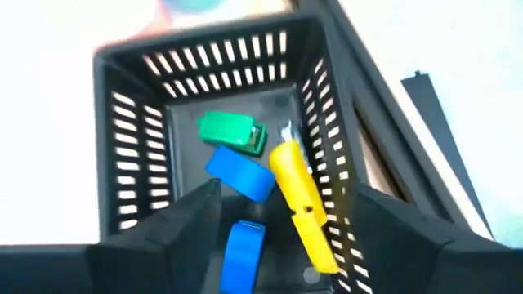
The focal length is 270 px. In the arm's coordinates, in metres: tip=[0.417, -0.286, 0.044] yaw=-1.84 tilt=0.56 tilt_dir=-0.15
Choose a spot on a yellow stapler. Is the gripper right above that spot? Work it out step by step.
Yellow stapler: at (301, 203)
Spot straight below the gripper: (285, 193)
Offset right in the image ~ 0.009 m
Offset up in the image ~ -0.005 m
Image right, in the arm's axes = (cos(yaw), sin(yaw)) = (cos(-1.84), sin(-1.84)) = (-0.266, -0.964)
Image up, in the arm's axes = (-sin(yaw), cos(yaw)) = (0.964, -0.266)
Move = offset right * image right + offset up * image up = 0.009 * (-0.266, -0.964) + (-0.005) * (0.964, -0.266) = (-0.007, -0.007) m
Target = tip + move = (0.417, -0.286) + (-0.007, -0.007) = (0.410, -0.293) m
Distance to move = sqrt((-0.007)**2 + (-0.007)**2) = 0.010 m
Lined up (within 0.02 m)? 0.010 < 0.02, so yes
